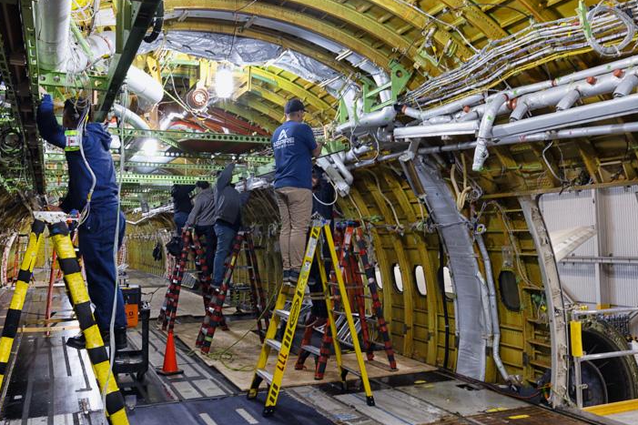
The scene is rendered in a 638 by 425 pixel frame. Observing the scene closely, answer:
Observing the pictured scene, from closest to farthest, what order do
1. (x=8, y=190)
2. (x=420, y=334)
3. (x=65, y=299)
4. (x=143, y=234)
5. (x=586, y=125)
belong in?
(x=586, y=125)
(x=420, y=334)
(x=8, y=190)
(x=65, y=299)
(x=143, y=234)

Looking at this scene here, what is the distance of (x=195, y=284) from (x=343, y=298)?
50.5ft

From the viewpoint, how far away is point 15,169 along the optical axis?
10.2 m

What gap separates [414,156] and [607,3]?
3.36 meters

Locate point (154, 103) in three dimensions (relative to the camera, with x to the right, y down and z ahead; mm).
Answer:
(-2530, -1678, 8317)

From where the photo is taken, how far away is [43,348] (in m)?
10.4

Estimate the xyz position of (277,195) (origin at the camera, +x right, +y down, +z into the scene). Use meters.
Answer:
(-0.60, -0.25, 7.78)

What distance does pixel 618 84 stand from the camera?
17.1ft

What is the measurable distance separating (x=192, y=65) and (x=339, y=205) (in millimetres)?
4388

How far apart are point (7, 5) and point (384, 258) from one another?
856 centimetres

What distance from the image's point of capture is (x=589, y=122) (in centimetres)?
618

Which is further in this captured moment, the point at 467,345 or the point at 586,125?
the point at 467,345

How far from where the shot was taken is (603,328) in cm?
944

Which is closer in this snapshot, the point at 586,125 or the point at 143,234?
the point at 586,125

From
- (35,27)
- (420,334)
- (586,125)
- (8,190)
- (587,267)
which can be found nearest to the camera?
(35,27)

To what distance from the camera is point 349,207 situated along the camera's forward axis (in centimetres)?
1122

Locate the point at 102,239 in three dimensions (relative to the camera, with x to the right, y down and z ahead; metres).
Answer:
(-2.18, 0.27, 5.48)

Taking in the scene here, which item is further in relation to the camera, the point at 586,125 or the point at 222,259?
the point at 222,259

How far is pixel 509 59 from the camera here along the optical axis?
6.61 meters

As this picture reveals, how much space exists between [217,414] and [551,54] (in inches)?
225

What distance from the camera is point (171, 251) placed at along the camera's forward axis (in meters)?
13.5

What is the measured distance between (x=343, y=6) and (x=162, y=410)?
20.0 ft

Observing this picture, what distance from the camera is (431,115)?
7.46 meters
